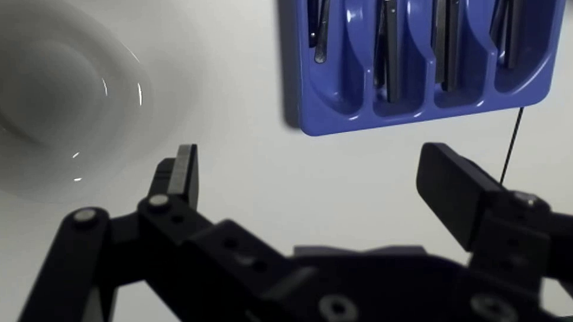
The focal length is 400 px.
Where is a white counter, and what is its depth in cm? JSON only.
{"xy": [234, 46], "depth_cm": 44.2}
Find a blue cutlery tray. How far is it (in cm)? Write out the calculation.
Position in the image: (337, 127)
Edge pixels: (279, 18), (563, 18)
Apparent size = 563 - 279 = 284 px
True size ~ 29.6 cm
Distance from the camera = focal length * true size / apparent size = 400 * 29.6 / 284 = 41.7 cm
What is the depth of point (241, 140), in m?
0.483
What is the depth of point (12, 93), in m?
0.430
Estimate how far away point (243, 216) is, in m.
0.522
